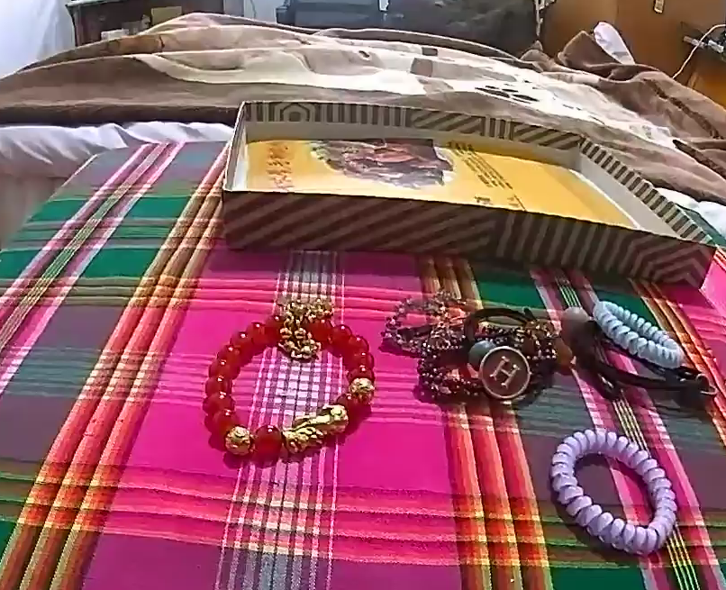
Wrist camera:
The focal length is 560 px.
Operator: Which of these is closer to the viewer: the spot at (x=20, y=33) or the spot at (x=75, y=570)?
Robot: the spot at (x=75, y=570)
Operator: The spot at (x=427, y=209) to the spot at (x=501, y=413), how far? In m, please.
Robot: 0.126 meters
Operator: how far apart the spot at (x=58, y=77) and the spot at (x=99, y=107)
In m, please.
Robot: 0.173 meters
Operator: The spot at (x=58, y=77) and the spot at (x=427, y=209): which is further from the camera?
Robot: the spot at (x=58, y=77)
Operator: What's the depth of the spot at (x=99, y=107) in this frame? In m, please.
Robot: 0.656 meters
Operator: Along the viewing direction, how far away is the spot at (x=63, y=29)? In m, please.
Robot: 2.030 meters
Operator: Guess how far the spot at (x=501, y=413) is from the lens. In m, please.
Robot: 0.210 meters
